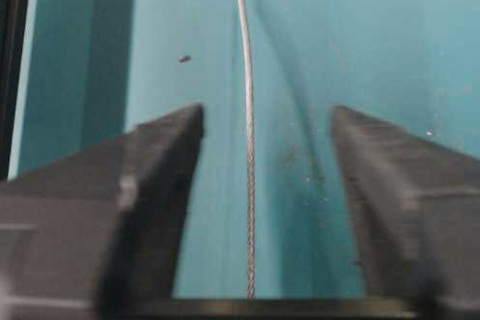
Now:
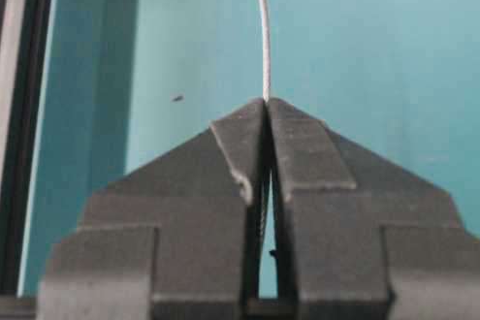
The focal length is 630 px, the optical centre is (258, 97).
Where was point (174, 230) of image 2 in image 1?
on the gripper
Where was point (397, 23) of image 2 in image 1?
out of view
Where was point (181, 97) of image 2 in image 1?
[189, 58]
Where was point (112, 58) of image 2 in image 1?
[106, 11]
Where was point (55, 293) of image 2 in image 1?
on the gripper
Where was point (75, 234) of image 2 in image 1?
on the gripper
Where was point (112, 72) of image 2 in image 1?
[106, 27]
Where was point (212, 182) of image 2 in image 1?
on the gripper
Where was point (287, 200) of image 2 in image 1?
on the gripper
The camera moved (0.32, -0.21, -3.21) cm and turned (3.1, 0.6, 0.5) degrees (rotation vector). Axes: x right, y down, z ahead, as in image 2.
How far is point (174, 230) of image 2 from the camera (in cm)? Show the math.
In image 1: it moves with the camera, so can't triangulate
Estimated depth ≈ 8.4 cm
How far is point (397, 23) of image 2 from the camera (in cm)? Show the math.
In image 1: out of view, so can't triangulate
Estimated depth ≈ 24.6 cm
